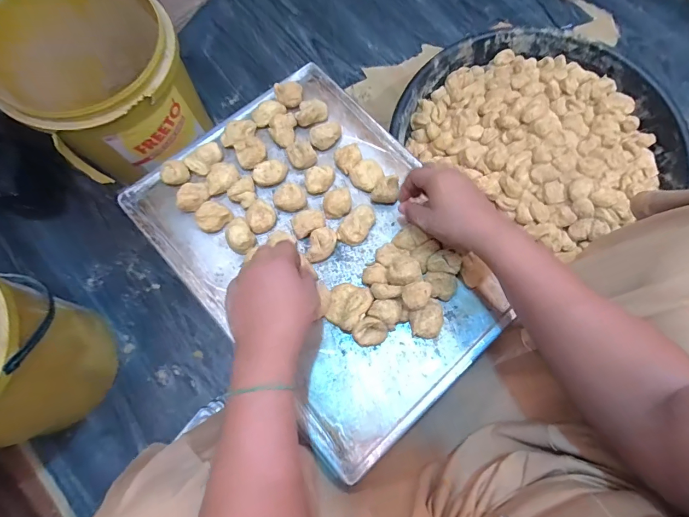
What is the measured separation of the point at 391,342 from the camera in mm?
439

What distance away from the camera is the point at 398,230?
0.490m

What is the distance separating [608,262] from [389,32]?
2.650 ft

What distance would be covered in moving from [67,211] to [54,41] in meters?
0.317

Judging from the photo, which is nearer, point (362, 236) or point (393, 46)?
point (362, 236)

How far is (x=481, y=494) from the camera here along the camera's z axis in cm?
39.4

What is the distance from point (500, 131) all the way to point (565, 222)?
218 millimetres

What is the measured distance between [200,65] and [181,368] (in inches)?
27.08

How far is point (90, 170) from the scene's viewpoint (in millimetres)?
701

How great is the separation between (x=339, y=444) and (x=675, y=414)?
300mm

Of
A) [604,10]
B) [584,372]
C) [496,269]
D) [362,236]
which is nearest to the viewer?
[584,372]

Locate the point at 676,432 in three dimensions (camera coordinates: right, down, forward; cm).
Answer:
(23.2, 12.1, 25.2)

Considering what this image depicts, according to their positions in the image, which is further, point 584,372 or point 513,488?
point 513,488

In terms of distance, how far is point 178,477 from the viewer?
1.153ft

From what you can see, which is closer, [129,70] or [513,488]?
[513,488]

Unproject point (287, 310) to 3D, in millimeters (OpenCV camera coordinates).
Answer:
(-50, 47, 353)

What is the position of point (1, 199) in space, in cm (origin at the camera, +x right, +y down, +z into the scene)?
(-61.8, -10.7, 75.5)

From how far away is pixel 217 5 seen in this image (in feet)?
3.246

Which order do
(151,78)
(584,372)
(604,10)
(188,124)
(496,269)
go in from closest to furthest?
(584,372) → (496,269) → (151,78) → (188,124) → (604,10)

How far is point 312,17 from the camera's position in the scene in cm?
99.0

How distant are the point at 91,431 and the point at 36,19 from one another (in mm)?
697

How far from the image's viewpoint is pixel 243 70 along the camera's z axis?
0.954 metres

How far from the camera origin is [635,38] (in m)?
0.945
